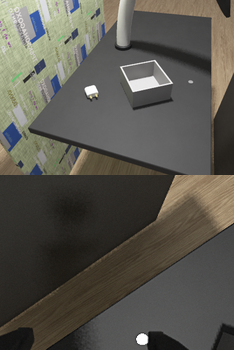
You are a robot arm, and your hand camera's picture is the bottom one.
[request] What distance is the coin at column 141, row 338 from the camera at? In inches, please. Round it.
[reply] approx. 16 in
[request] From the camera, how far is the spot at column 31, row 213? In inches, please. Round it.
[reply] approx. 20 in
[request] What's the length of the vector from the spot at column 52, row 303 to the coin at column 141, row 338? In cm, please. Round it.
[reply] approx. 105 cm
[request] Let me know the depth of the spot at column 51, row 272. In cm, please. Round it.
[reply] approx. 97 cm
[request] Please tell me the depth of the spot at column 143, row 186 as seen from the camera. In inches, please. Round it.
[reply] approx. 31 in
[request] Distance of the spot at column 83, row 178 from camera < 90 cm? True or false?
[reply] true
